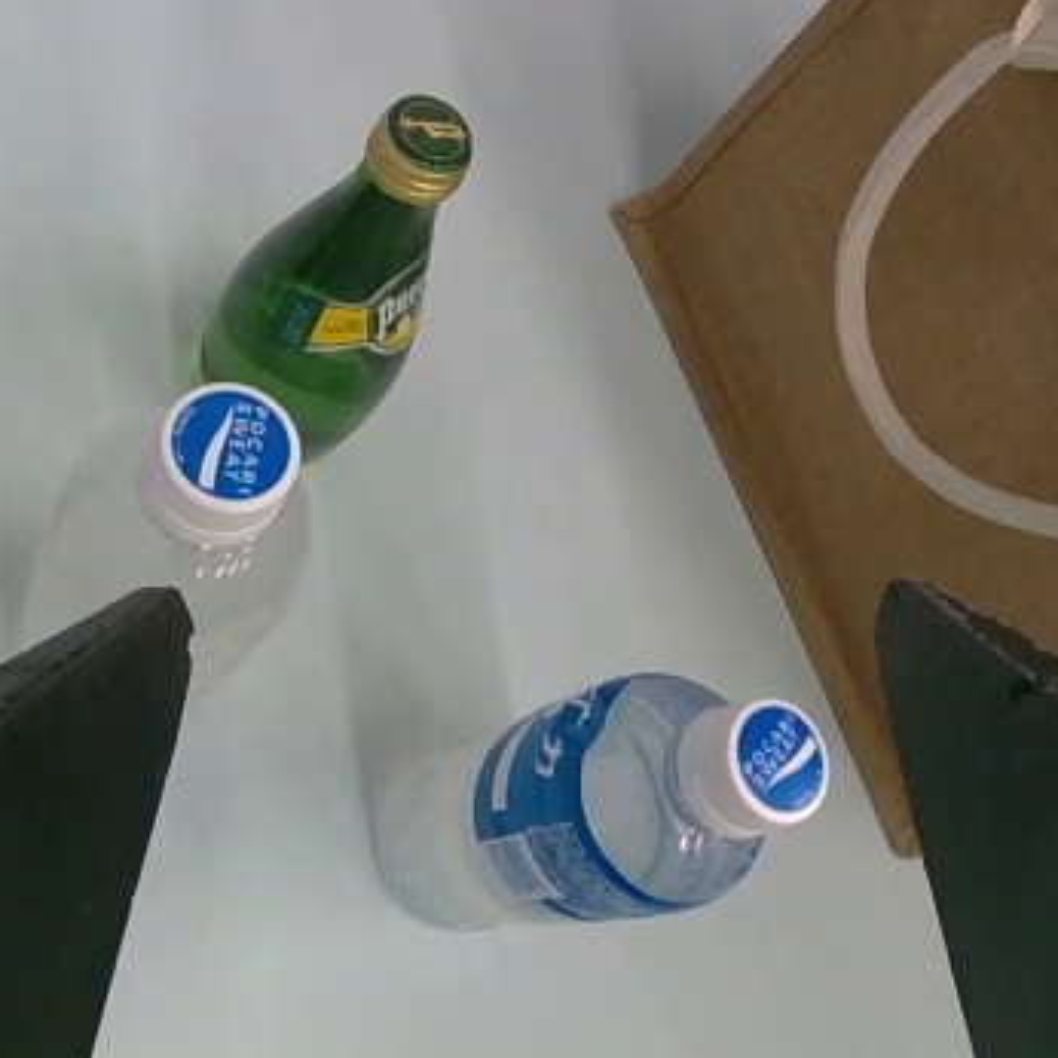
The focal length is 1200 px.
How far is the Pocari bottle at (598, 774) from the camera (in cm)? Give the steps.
Actual size ≈ 6.0 cm
Edge pixels: (589, 692), (614, 920)
Size in pixels = √((614 − 589)² + (920 − 692)²) = 229 px
Depth = focal length × actual size ÷ size in pixels = 1200 × 6.0 ÷ 229 = 31.4 cm
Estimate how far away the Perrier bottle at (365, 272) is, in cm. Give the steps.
Actual size ≈ 5.0 cm
Edge pixels: (294, 218), (421, 314)
Size in pixels = √((421 − 294)² + (314 − 218)²) = 159 px
Depth = focal length × actual size ÷ size in pixels = 1200 × 5.0 ÷ 159 = 37.7 cm
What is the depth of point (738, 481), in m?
0.568
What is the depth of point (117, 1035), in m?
0.376
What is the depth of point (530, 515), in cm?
51.3
